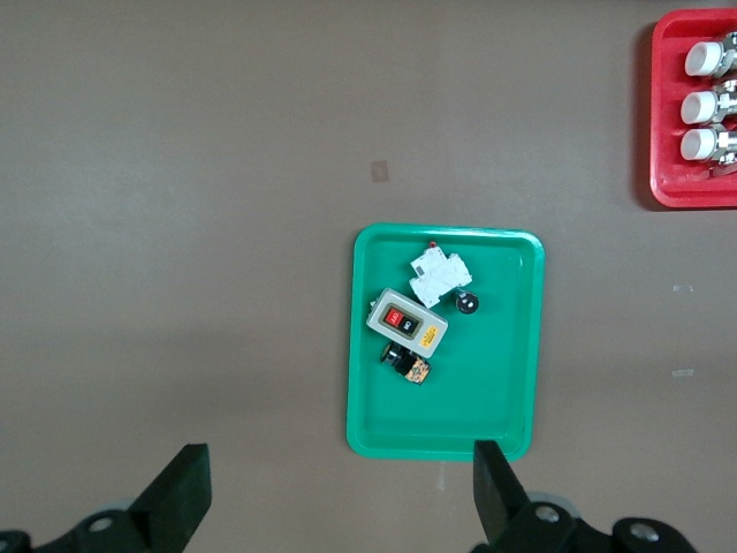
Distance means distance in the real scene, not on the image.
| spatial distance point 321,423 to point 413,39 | 558 millimetres. |
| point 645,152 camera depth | 628 millimetres. |
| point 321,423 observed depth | 654 millimetres. |
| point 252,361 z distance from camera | 645 millimetres. |
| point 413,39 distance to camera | 611 millimetres. |
